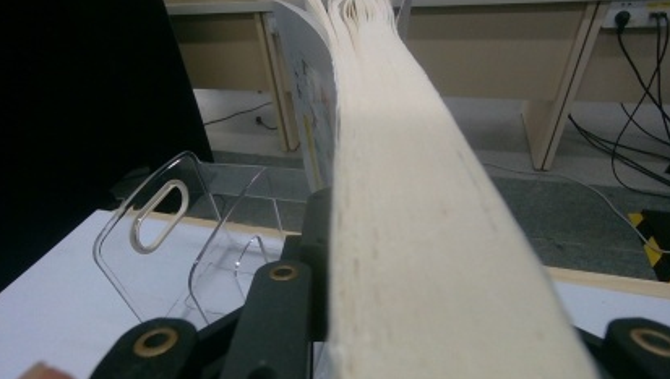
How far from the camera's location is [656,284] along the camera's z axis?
0.362 meters

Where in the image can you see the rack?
[184,240]

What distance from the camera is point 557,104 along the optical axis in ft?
4.385

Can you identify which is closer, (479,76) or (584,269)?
(584,269)

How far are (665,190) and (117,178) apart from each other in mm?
2237

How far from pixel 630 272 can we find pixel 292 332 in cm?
142.0

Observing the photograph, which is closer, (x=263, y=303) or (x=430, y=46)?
(x=263, y=303)

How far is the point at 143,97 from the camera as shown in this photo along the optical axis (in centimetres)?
136.5

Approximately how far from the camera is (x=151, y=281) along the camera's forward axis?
0.323 m

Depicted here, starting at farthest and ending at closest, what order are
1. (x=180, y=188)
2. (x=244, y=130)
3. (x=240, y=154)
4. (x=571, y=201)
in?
(x=244, y=130) → (x=240, y=154) → (x=571, y=201) → (x=180, y=188)

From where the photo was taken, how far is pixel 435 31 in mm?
1290

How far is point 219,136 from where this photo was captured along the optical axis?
1.996 metres

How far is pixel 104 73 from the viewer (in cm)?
128.4

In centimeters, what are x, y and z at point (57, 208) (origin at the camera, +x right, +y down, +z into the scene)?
(-101.0, 6.8, 127.6)

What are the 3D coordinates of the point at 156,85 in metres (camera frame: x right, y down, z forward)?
(-0.683, -0.401, 1.348)

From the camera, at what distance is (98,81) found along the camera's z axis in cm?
130.3

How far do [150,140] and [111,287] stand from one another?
48.16 inches

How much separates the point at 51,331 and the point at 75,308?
0.094 ft
